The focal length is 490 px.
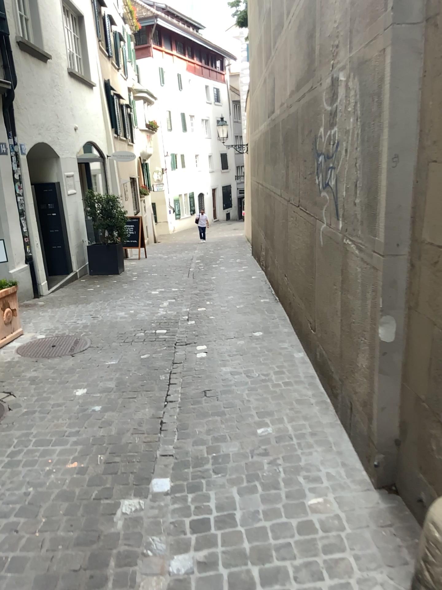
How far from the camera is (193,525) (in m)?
2.20

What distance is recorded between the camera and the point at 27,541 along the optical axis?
7.02ft

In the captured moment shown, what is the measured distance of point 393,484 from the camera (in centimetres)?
220

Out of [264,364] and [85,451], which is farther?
[264,364]

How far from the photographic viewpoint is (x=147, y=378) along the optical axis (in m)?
3.95

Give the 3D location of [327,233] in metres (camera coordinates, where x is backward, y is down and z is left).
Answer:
(-3.16, -0.36, -0.69)

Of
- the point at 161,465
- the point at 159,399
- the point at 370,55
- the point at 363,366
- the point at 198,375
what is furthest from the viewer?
the point at 198,375

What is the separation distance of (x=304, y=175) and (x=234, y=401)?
1856mm

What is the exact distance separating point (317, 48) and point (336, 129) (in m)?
0.88

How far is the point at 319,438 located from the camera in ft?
9.27

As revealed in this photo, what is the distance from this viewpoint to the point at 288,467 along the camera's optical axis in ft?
8.41

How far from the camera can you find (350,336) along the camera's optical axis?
104 inches

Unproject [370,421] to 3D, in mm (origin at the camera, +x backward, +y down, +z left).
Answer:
(-2277, 620, -702)

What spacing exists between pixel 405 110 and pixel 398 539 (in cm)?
172

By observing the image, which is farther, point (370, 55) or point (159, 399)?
point (159, 399)

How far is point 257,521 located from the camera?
218 centimetres

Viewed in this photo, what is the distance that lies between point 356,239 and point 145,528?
168 cm

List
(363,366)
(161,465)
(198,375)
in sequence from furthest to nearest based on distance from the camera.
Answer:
1. (198,375)
2. (161,465)
3. (363,366)

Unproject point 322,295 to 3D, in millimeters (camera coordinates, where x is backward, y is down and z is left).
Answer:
(-3352, 44, -702)

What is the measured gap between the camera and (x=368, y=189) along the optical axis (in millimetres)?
2213

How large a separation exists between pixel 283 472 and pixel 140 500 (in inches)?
28.9

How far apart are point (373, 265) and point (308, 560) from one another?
1.27 metres
